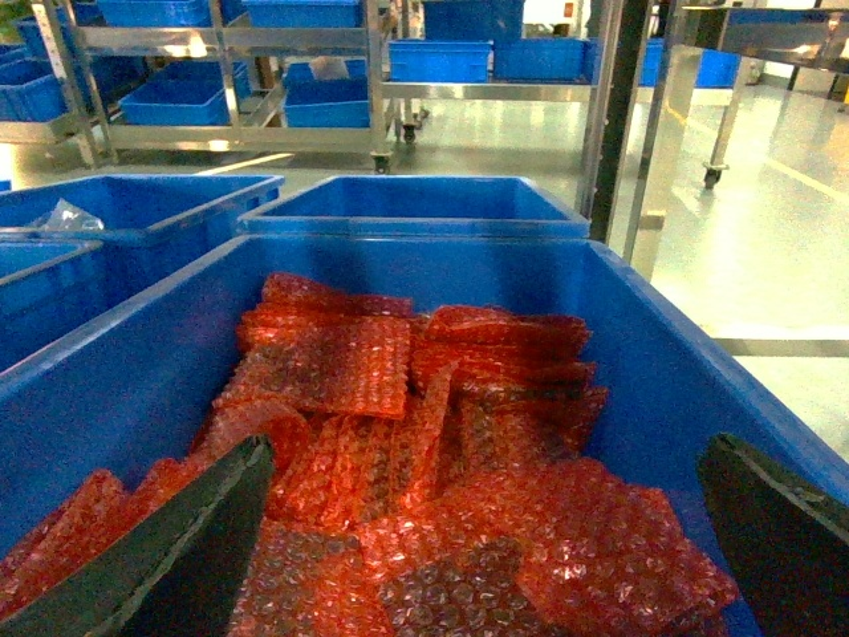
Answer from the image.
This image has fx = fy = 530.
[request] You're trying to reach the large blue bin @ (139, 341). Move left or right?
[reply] Easy: left.
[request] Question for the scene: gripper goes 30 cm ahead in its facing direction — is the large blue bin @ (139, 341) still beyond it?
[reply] nope
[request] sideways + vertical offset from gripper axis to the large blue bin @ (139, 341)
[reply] It's 19.2 cm left and 9.9 cm down in the gripper's frame.
